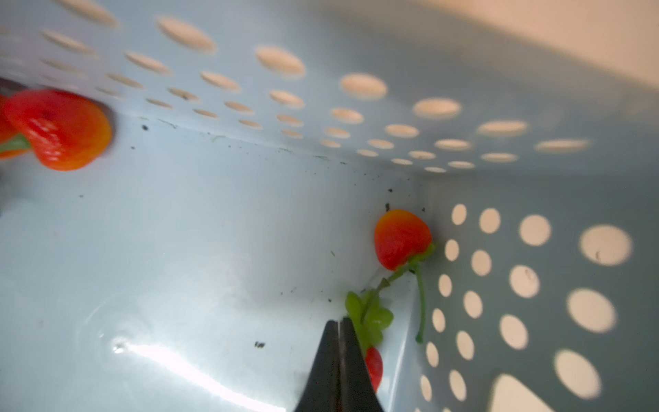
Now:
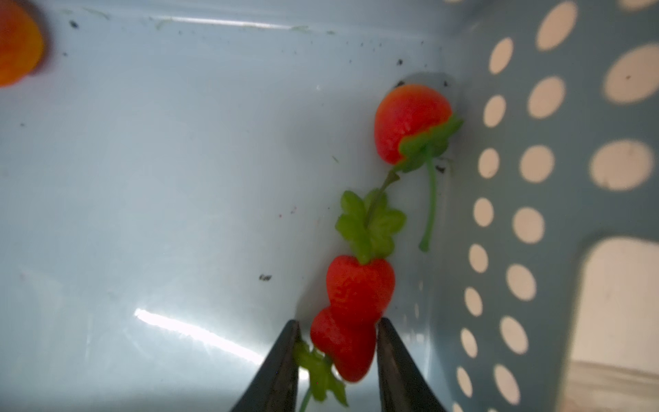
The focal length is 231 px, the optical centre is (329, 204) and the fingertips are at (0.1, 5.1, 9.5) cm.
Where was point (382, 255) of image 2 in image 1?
[373, 345]
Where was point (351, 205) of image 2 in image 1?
[353, 305]
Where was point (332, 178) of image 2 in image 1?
[331, 268]
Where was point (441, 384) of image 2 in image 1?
out of view
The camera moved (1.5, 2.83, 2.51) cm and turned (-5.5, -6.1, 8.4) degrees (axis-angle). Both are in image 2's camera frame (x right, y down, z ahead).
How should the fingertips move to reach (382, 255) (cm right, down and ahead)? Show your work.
Same point in image 1: (373, 345)
Lens distortion: small, but non-square pixels can throw off triangulation
Estimated depth ≈ 9.1 cm
Right of the camera = (x - centre x) * depth / focal length = (382 - 329) * 9.1 / 231 = 2.1 cm
Down from the camera = (y - centre y) * depth / focal length = (255 - 204) * 9.1 / 231 = 2.0 cm
Offset = (right, down, depth) - fingertips = (2.1, 2.0, 9.1) - (0.1, 5.1, 9.5) = (2.0, -3.1, -0.4) cm
Is that point where the fingertips would close? no
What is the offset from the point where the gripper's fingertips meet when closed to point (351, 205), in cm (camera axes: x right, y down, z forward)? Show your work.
Same point in image 1: (353, 305)
Lens distortion: small, but non-square pixels can throw off triangulation
Estimated depth ≈ 9.1 cm
Right of the camera = (x - centre x) * depth / focal length = (351 - 329) * 9.1 / 231 = 0.9 cm
Down from the camera = (y - centre y) * depth / focal length = (205 - 204) * 9.1 / 231 = 0.0 cm
Offset = (right, down, depth) - fingertips = (0.9, 0.0, 9.1) - (0.1, 5.1, 9.5) = (0.8, -5.1, -0.4) cm
Is that point where the fingertips would close? no
